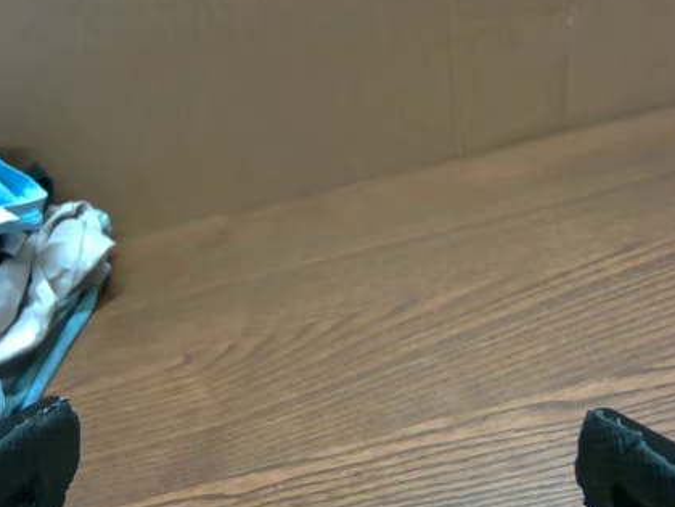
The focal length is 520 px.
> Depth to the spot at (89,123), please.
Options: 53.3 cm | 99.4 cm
53.3 cm
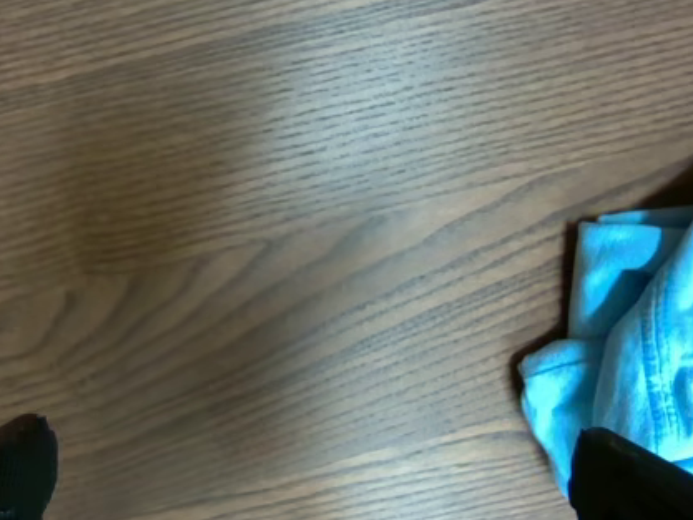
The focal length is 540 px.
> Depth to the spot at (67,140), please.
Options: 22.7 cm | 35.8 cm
22.7 cm
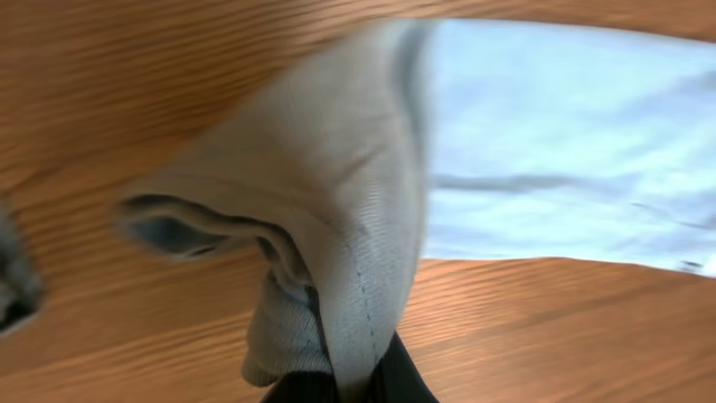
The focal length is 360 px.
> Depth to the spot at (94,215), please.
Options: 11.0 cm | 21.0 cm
21.0 cm
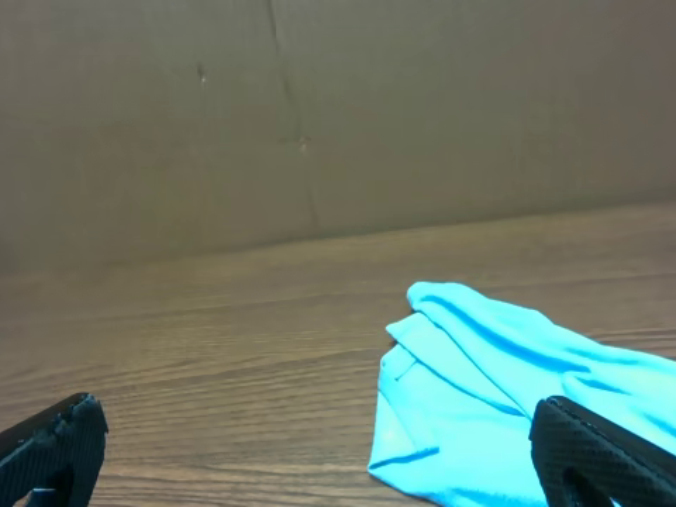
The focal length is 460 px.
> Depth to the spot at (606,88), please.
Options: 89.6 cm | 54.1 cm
54.1 cm
